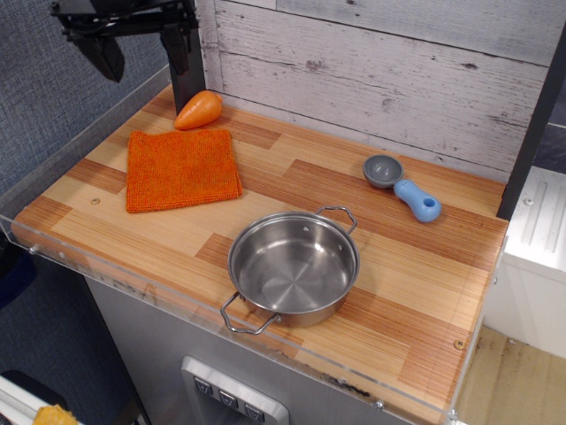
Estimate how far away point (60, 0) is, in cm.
37.8
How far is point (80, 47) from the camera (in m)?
0.39
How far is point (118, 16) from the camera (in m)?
0.36
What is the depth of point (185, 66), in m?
0.41
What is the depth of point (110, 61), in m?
0.41
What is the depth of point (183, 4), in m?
0.37
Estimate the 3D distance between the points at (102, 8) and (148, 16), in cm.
3.4
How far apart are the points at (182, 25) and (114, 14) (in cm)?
4.6
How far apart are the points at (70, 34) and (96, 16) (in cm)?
3.6
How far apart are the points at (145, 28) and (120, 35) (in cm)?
2.1
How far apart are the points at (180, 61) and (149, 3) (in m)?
0.05
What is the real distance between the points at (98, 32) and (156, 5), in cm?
5.6
